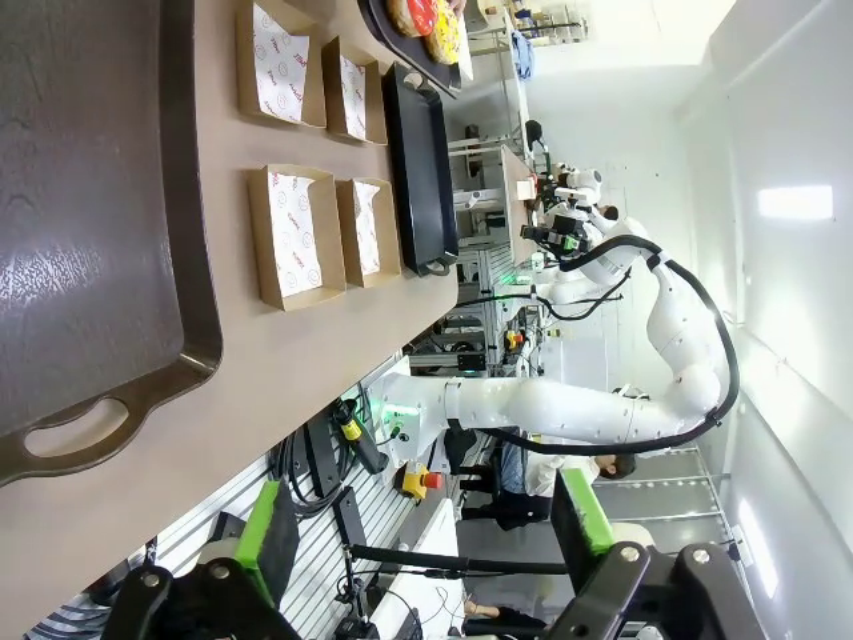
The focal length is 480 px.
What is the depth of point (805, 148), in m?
2.074
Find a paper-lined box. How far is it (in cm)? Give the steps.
Pixel: (360, 219)
Endpoints: (362, 179), (375, 284)
Size in the image = √((375 − 362)² + (284 − 179)²) = 106 px
Real size ≈ 15.3 cm
Depth = focal length × real size ÷ size in the image = 480 × 15.3 ÷ 106 = 69.3 cm
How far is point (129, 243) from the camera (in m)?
0.303
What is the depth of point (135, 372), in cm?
30.6
